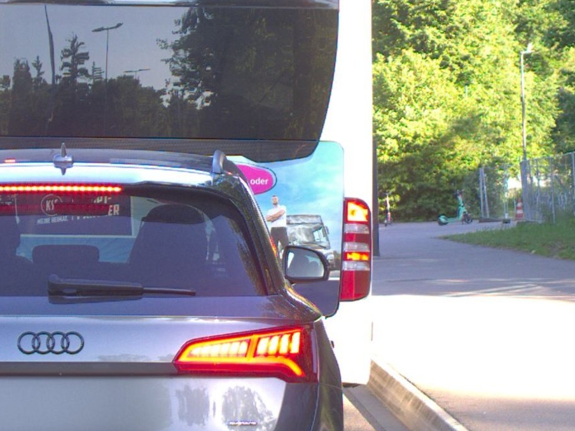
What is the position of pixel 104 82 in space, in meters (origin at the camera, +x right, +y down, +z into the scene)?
(-1.04, -0.75, 12.30)

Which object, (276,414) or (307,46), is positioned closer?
(276,414)

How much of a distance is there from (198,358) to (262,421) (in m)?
0.29

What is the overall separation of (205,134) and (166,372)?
19.2ft

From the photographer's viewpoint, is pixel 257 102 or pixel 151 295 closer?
pixel 151 295

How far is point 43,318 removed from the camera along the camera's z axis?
6.59 m

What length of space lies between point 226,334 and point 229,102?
591cm

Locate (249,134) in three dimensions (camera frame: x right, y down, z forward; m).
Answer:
(-0.22, -0.46, 12.34)

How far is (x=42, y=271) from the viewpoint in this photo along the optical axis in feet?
21.7

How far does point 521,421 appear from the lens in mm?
12662

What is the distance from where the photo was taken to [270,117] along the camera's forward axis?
1232cm

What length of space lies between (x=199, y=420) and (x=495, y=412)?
21.8 feet

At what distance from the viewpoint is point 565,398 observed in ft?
45.1

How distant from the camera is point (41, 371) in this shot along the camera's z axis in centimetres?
653

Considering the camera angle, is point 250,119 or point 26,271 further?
point 250,119

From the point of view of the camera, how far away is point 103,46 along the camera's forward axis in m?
12.3

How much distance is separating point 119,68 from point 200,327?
19.2 feet

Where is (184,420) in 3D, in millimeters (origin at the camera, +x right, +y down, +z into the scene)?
(-313, 618, 6609)

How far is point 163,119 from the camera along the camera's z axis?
1230 cm

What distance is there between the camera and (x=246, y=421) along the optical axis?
6618 mm

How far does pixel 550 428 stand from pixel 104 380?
19.7 feet
